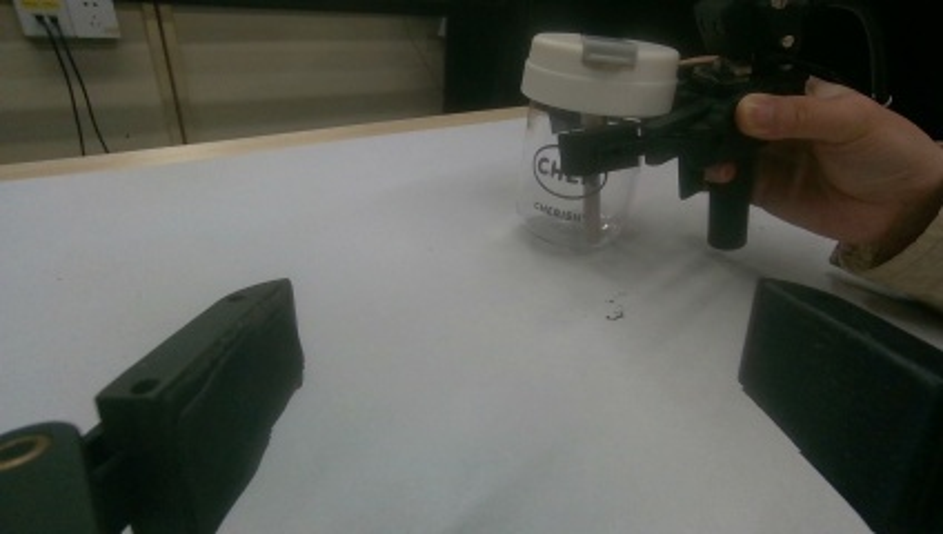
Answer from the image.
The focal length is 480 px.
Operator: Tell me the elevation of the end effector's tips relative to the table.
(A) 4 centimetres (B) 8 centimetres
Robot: B
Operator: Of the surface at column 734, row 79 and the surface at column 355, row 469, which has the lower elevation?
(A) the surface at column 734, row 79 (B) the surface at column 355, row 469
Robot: B
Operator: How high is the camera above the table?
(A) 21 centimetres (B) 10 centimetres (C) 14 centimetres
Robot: C
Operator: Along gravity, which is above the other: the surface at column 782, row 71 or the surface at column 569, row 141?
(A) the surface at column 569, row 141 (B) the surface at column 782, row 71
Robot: B
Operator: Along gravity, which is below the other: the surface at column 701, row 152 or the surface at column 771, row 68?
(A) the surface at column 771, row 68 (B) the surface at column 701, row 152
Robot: B
